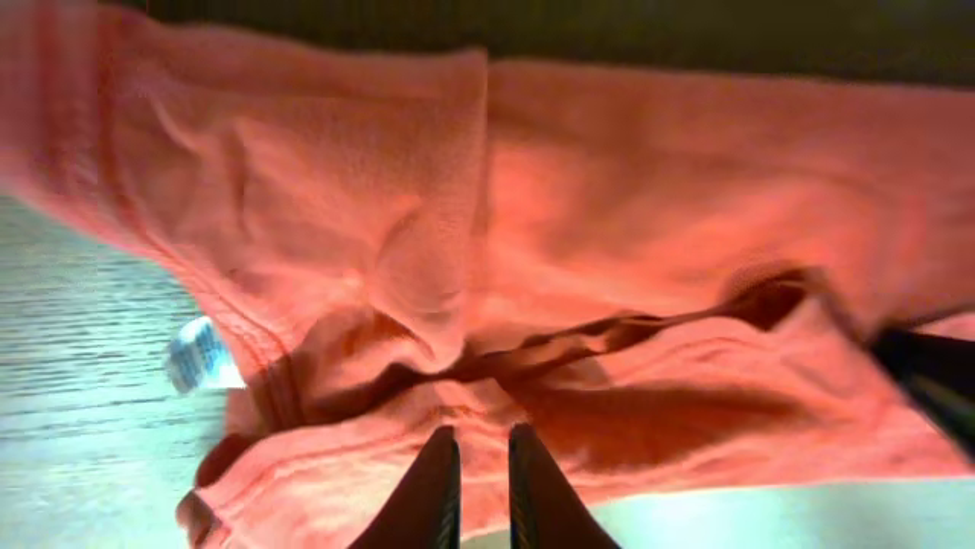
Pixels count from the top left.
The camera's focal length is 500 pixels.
Left or right of the gripper: the shirt at (610, 199)?
Answer:
Right.
How much left-right adjustment before the fingers are lined up with the small label at (198, 354)? Use centimetres.
Answer:
7.8 cm left.
How far off is the small label at (198, 354) from whoever took this picture? Use centimetres.
Answer:
13.4 cm.
Figure out if the end effector must move up or down in its own image frame to point at the shirt at (610, 199).
Answer:
Up.
